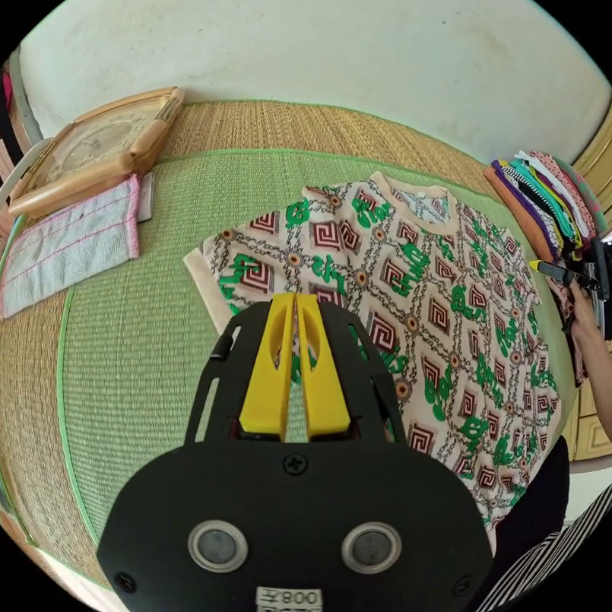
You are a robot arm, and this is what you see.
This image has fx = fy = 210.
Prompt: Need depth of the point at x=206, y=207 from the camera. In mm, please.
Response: It's roughly 285 millimeters from the lens.

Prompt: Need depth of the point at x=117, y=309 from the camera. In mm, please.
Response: It's roughly 214 millimeters from the lens.

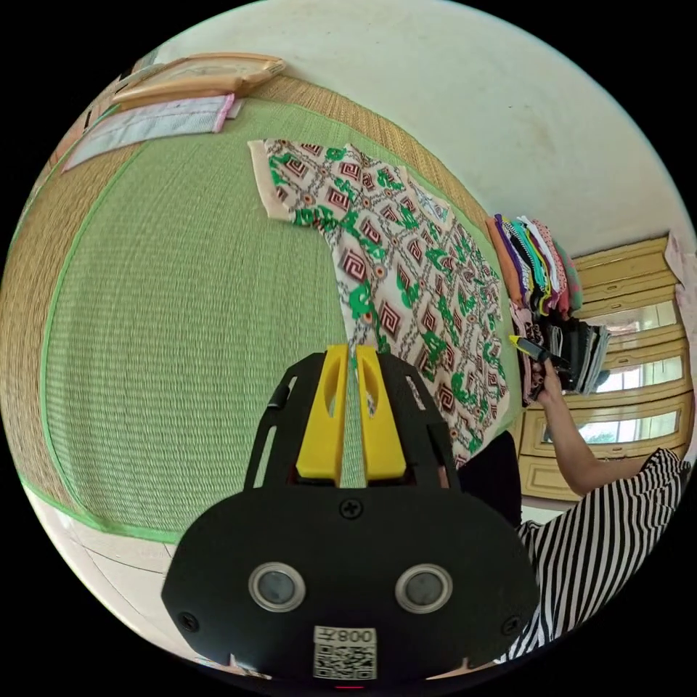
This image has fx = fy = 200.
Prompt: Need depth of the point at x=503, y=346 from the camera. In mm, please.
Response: It's roughly 622 millimeters from the lens.

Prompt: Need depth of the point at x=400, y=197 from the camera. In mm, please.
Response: It's roughly 390 millimeters from the lens.

